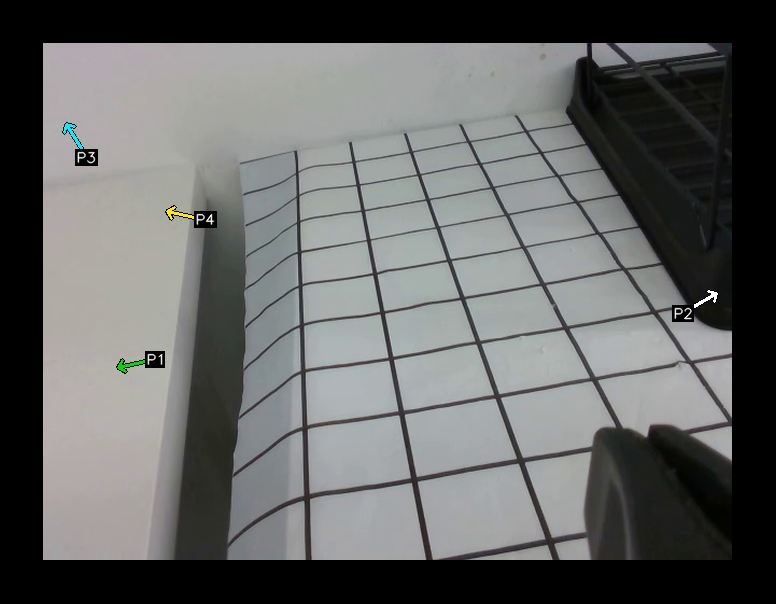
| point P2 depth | 38cm |
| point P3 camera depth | 54cm |
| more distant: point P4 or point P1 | Point P4 |
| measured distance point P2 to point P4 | 41cm |
